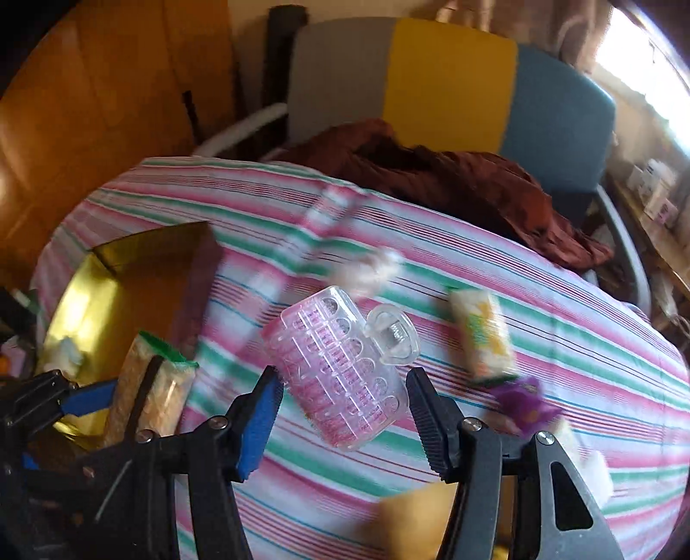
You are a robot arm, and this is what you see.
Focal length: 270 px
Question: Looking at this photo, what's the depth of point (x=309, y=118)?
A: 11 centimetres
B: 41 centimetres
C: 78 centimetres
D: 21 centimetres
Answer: C

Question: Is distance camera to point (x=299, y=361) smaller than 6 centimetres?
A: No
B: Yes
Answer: A

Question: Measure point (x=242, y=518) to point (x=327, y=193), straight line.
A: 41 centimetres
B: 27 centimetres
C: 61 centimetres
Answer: A

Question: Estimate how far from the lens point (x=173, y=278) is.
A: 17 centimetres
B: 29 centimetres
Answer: B

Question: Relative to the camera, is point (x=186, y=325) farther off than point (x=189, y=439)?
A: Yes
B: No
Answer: A

